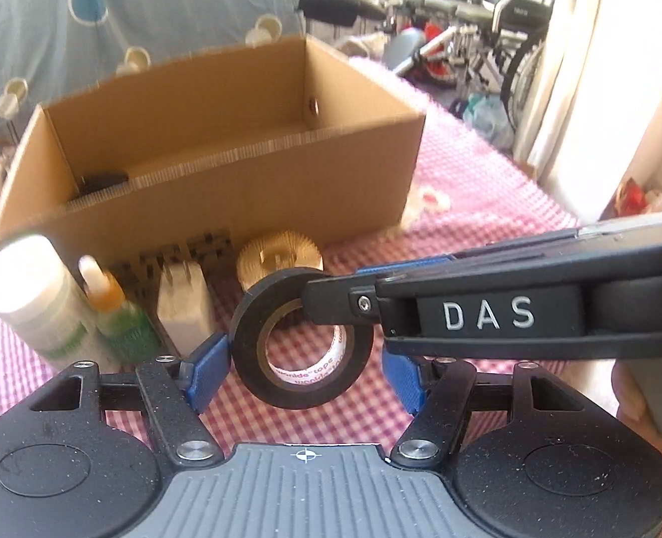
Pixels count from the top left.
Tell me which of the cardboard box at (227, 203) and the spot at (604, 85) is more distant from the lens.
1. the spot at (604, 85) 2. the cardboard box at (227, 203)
1
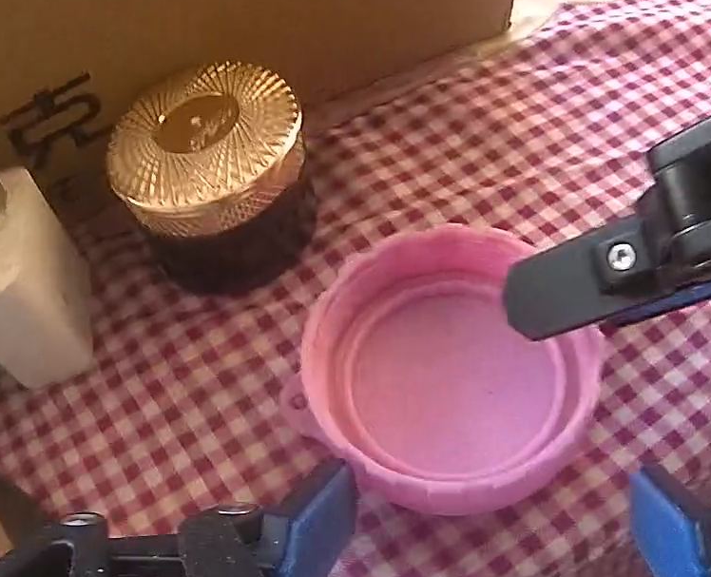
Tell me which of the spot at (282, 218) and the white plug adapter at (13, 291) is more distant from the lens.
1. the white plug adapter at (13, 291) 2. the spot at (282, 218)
2
